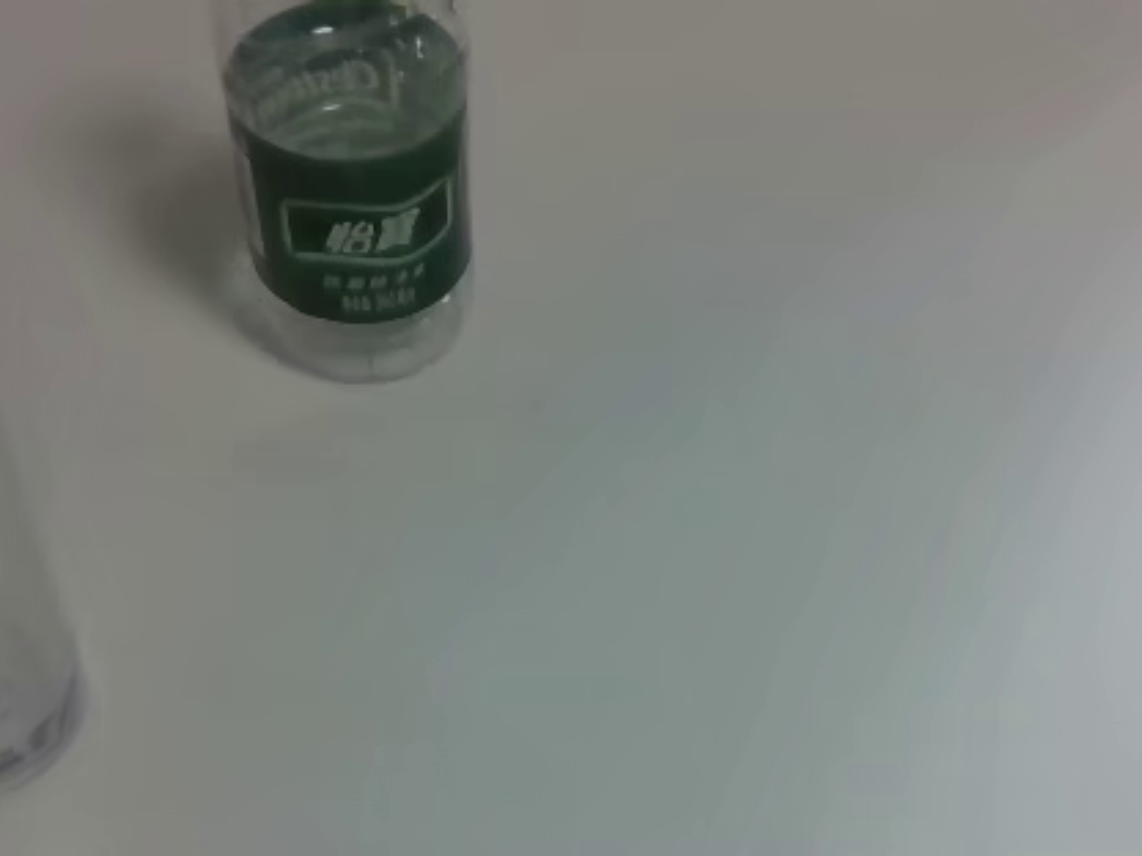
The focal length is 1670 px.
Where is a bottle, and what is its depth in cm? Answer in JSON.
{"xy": [347, 89], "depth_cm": 38.6}
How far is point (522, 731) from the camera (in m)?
0.40
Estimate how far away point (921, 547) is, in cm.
44.1
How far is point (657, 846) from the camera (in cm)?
38.2
